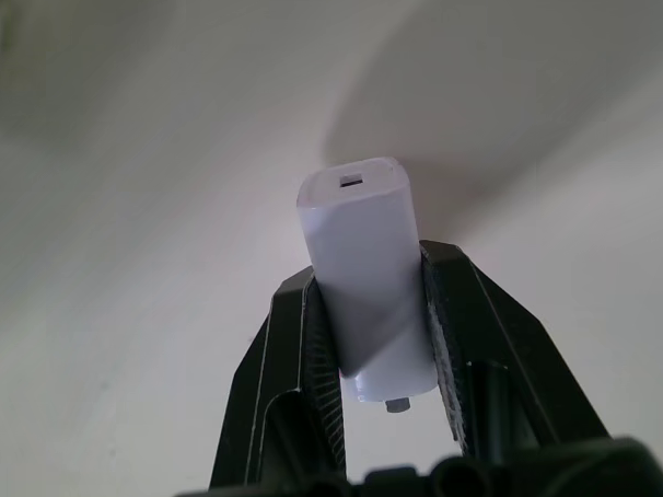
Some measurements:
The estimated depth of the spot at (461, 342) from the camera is 7 cm.
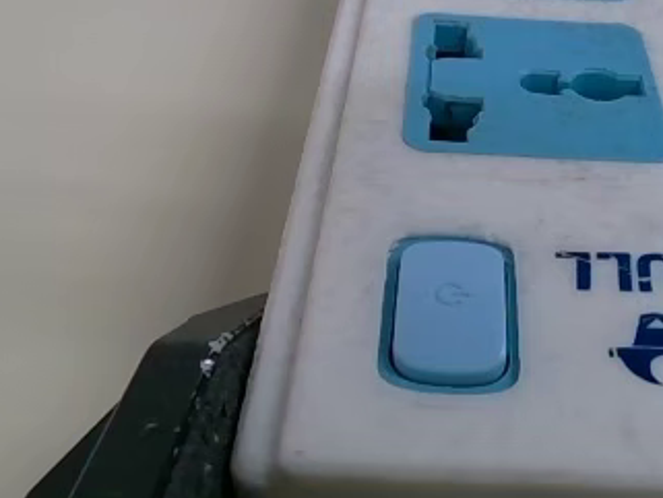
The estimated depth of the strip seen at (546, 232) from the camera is 8 cm.
